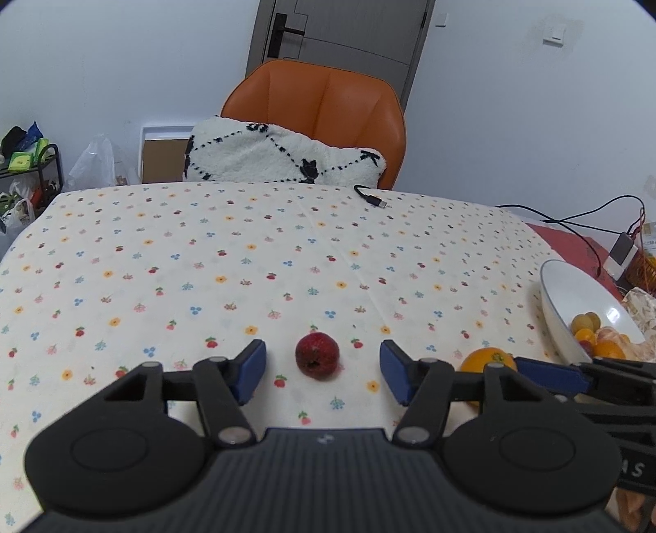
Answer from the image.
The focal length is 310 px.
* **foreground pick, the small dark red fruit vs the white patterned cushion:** small dark red fruit
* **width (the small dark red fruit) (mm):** 24
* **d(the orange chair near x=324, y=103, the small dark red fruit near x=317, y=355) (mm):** 777
